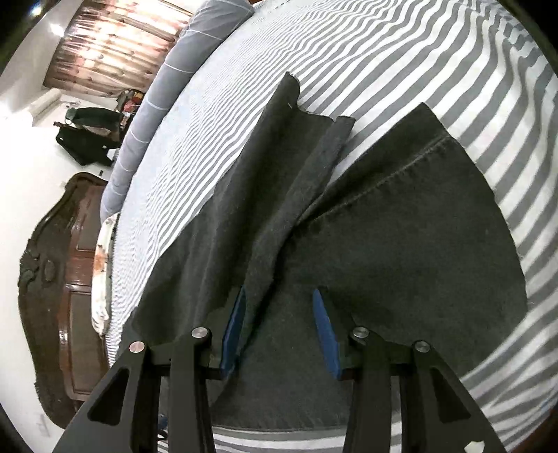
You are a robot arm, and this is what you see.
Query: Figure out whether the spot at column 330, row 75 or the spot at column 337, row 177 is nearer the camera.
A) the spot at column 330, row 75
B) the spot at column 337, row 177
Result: B
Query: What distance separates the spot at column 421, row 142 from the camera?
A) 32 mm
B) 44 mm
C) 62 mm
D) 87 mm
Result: D
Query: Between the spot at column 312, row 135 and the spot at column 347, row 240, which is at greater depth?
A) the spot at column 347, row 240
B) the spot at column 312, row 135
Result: B
